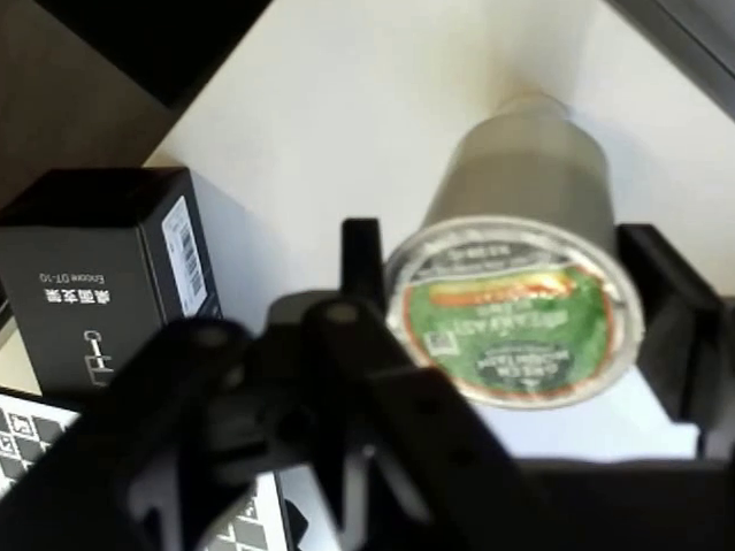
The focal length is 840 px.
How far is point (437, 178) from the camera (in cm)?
43.3
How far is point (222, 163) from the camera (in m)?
0.46
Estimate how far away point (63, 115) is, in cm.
154.6
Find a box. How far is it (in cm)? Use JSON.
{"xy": [94, 263], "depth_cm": 41.8}
